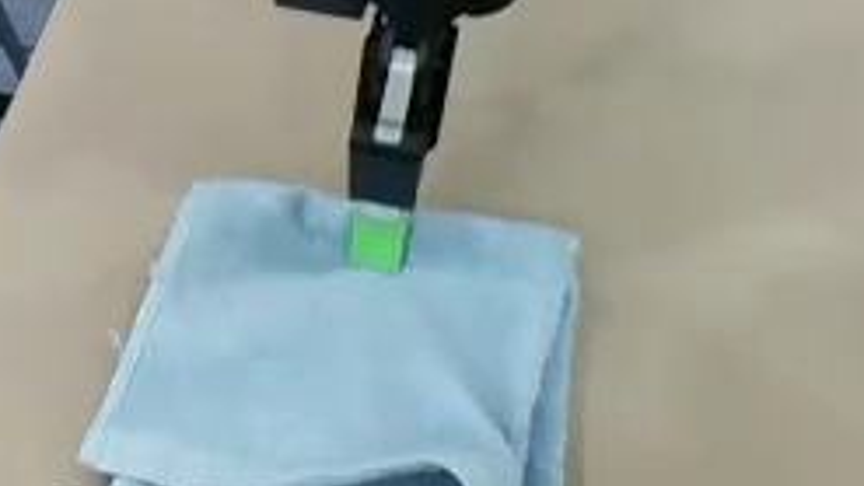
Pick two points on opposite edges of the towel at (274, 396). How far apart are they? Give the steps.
Physical span ~ 18.7 cm
Edge pixels: (118, 373), (564, 440)
Span in the image = sqrt((564 - 118)**2 + (440 - 373)**2) = 451 px
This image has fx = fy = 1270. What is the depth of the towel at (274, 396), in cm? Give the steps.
Distance = focal length * physical span / span in the image = 1270 * 18.7 / 451 = 52.7 cm
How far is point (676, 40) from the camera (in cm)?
66.1
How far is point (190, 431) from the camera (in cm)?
50.3
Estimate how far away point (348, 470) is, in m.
0.484
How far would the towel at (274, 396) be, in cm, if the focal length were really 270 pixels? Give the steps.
Distance = focal length * physical span / span in the image = 270 * 18.7 / 451 = 11.2 cm
